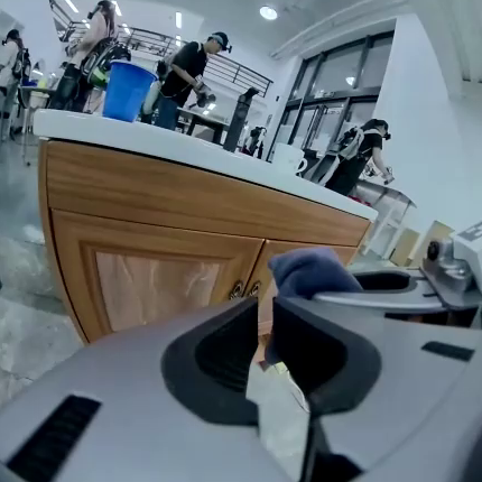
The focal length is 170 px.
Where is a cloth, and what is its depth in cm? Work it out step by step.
Position in the image: (308, 266)
Edge pixels: (274, 277), (345, 268)
Size in pixels = √((345 - 274)² + (277 - 268)²) = 72 px
True size ≈ 6.2 cm
Depth = focal length × true size / size in pixels = 170 × 6.2 / 72 = 14.6 cm
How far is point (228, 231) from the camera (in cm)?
21.5
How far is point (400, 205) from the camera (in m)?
1.628
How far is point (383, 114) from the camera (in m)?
2.109
